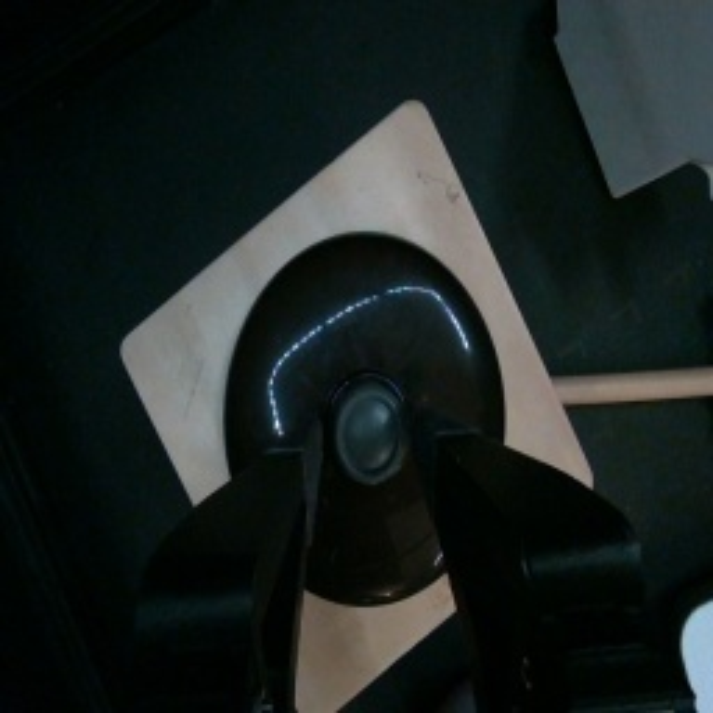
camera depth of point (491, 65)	9.7 inches
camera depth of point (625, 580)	2.9 inches
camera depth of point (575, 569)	2.8 inches
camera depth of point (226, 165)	9.8 inches
